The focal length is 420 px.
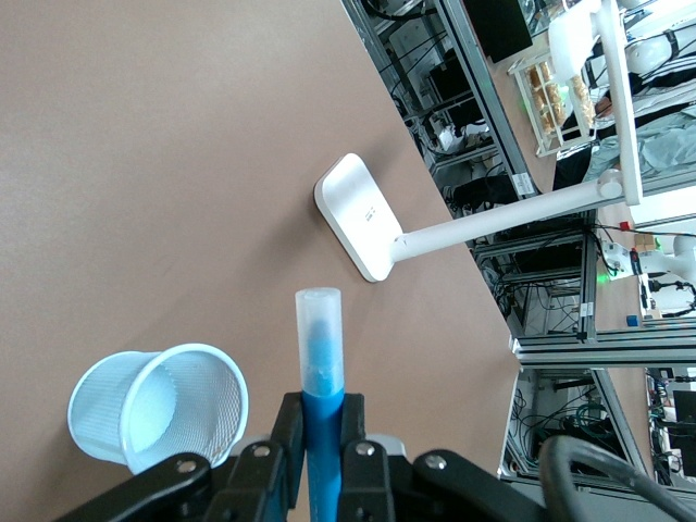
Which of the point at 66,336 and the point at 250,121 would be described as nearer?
the point at 66,336

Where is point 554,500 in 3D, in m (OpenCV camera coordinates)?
(0.043, 0.051, 0.089)

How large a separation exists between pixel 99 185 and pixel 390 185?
44.0 cm

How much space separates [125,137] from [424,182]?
52.8 centimetres

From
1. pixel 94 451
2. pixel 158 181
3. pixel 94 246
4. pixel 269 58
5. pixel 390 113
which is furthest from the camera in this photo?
pixel 390 113

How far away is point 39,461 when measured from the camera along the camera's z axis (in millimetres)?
284

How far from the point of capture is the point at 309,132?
0.554 metres

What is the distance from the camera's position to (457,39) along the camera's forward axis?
46.19 inches

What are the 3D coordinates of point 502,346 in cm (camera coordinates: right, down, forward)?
(33.7, 18.5, 92.9)

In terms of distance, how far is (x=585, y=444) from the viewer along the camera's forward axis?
0.367 feet

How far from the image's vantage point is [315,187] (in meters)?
0.543

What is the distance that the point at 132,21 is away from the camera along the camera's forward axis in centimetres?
38.8

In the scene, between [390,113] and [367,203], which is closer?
[367,203]

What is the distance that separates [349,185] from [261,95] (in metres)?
0.160

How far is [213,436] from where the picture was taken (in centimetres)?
30.8

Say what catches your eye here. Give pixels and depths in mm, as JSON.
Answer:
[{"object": "sky-blue marker", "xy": [322, 437], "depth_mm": 145}, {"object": "pale blue cup", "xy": [164, 412], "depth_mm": 344}]

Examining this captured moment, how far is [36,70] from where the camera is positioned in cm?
32.2

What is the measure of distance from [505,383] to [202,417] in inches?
29.44
